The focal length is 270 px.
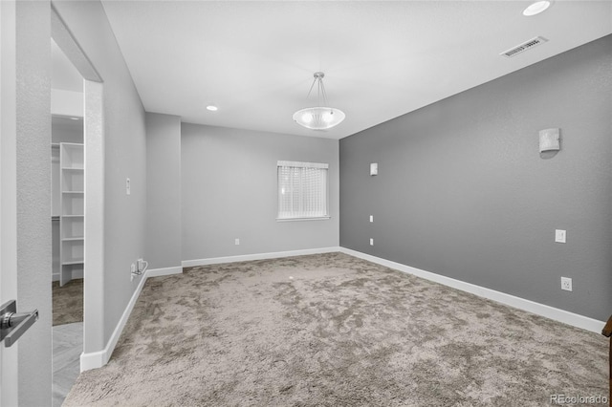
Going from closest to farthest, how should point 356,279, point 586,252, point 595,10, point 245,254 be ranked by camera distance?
point 595,10
point 586,252
point 356,279
point 245,254

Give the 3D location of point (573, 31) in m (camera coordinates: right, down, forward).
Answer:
(2.28, -1.47, 2.32)

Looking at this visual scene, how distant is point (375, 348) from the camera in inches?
87.0

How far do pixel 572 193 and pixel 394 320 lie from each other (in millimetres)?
2113

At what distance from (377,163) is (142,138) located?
3873mm

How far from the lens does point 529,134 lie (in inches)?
116

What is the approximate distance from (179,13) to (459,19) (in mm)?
2204

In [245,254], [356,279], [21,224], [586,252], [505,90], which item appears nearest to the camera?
[21,224]

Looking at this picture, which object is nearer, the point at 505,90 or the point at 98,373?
the point at 98,373

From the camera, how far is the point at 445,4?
2010mm

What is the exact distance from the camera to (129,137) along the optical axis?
285 cm

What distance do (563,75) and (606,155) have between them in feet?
2.89

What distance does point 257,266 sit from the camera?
194 inches

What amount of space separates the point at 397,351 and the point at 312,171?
14.2 feet

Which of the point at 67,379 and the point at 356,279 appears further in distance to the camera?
the point at 356,279

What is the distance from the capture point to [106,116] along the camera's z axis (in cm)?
205

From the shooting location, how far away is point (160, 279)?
13.6 ft

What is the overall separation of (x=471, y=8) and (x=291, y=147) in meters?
4.07

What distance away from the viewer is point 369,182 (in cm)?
535

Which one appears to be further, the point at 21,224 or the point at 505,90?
the point at 505,90

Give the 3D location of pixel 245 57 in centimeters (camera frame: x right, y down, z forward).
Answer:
(-61, -146, 273)

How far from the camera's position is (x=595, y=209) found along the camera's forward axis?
8.16ft

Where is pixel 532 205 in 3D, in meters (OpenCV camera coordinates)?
(2.42, 0.03, 2.91)
